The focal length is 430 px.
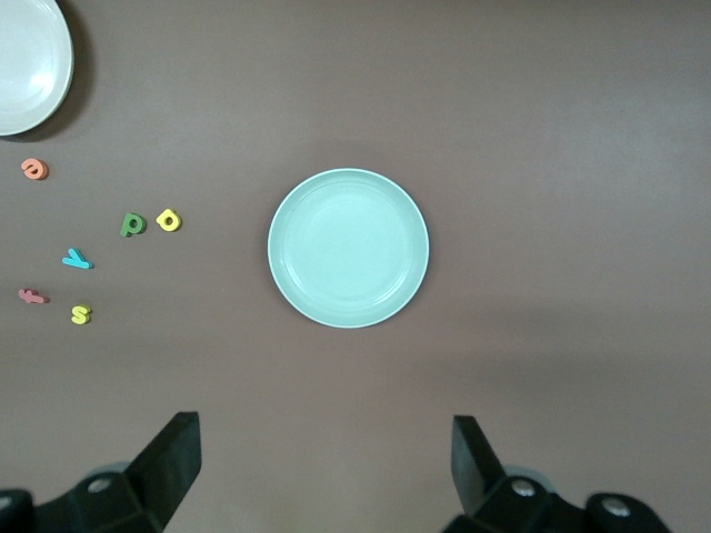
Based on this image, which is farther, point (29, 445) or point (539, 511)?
point (29, 445)

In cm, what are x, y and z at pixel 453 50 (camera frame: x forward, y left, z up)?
(51.6, -11.5, 26.3)

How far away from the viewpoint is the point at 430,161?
1.761 feet

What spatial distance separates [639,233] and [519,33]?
292 millimetres

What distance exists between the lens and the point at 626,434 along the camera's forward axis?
23.14 inches

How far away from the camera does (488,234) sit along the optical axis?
550 mm

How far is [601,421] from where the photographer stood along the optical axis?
58.6 centimetres

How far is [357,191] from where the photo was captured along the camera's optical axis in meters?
0.537

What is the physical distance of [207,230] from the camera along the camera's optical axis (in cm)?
55.5

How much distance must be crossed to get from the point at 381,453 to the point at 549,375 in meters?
0.253

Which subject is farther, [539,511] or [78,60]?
[78,60]

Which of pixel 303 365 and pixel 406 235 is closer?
pixel 406 235

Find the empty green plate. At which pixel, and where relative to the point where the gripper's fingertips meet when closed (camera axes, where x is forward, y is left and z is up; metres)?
(349,249), offset (0.389, 0.001, 0.084)

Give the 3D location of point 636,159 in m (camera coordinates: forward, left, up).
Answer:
(0.533, -0.347, 0.136)

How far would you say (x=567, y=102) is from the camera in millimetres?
523

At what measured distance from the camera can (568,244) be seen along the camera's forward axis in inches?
21.67

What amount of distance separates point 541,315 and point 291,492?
427 mm

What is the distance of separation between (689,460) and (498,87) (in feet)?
1.872
